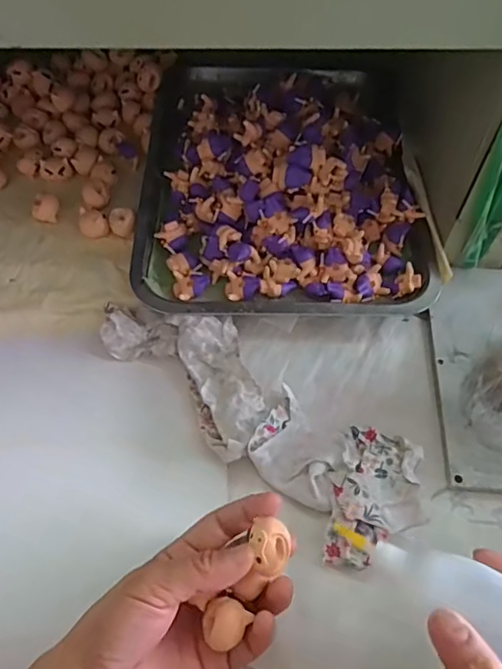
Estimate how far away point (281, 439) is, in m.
0.394
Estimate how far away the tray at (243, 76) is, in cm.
50.4
